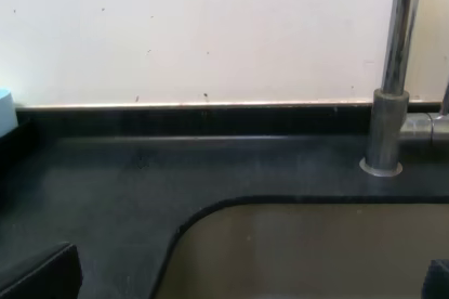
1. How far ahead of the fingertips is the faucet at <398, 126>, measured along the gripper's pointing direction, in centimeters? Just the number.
28.2
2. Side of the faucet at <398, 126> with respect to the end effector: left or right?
right
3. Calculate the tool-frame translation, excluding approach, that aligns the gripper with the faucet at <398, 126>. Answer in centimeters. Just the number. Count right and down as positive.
15.4, 8.7
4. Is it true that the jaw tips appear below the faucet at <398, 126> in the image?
yes
